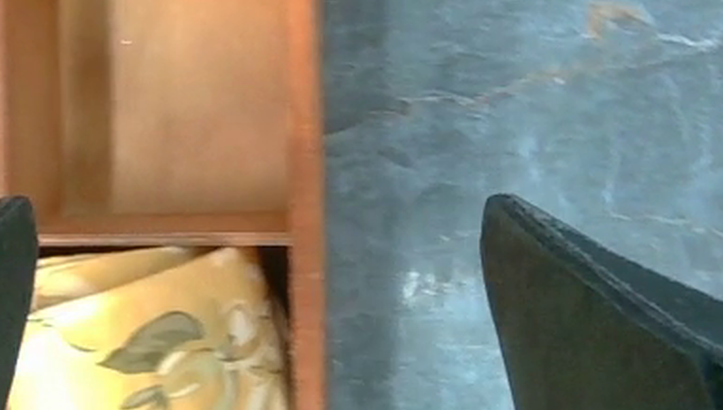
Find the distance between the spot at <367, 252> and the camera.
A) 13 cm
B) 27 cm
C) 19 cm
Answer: B
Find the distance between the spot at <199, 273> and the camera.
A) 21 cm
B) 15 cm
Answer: A
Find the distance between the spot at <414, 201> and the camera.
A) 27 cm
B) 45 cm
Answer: A
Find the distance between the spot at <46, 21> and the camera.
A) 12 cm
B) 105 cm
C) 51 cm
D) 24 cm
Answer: D
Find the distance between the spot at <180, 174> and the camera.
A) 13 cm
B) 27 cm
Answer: B
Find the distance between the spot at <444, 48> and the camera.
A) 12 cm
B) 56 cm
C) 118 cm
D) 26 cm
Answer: D
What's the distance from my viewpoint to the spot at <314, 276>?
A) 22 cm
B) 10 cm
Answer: A
